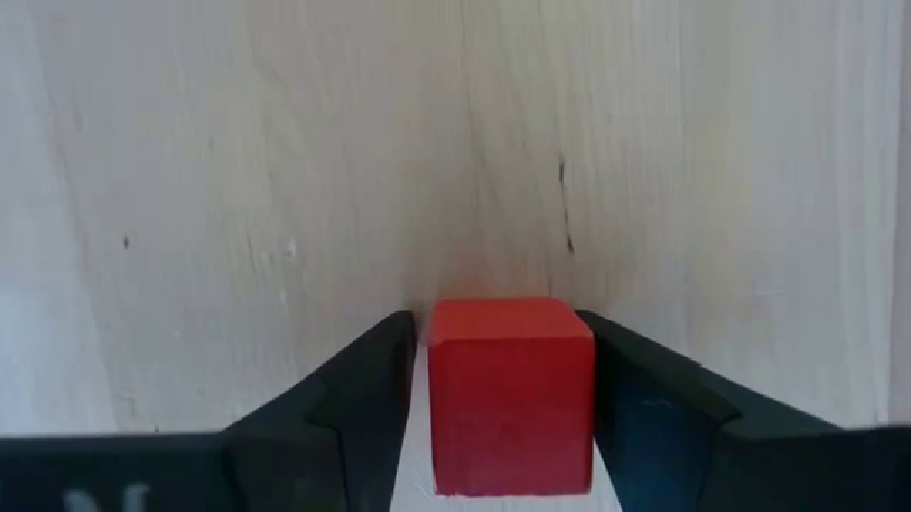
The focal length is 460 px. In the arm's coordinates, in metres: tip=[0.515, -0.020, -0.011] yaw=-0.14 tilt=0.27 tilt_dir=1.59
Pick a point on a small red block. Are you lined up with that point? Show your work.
Small red block: at (510, 391)
Going straight down, the gripper lands at: (500, 330)
Error right in the picture: about 0.000 m
Error up in the picture: about -0.002 m
Picture right, in the arm's axes = (cos(yaw), sin(yaw)) = (cos(-0.14), sin(-0.14)) = (0.990, -0.140)
Picture up, in the arm's axes = (-sin(yaw), cos(yaw)) = (0.140, 0.990)
Move = error right * picture right + error up * picture up = 0.000 * (0.990, -0.140) + (-0.002) * (0.140, 0.990) = (0.000, -0.002) m
Goal = tip + move = (0.515, -0.020) + (0.000, -0.002) = (0.515, -0.022) m
Length of the move = sqrt(0.000^2 + (-0.002)^2) = 0.002 m
Lined up (within 0.02 m)? 0.002 < 0.02, so yes
